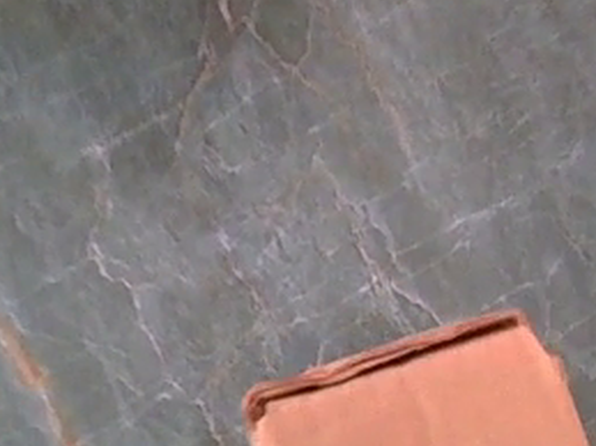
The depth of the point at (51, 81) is 23.3 centimeters.
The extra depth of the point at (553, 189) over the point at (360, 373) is 10.8 centimeters.
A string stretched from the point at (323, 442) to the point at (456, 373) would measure 1.9 centimeters.
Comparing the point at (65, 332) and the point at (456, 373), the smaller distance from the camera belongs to the point at (456, 373).
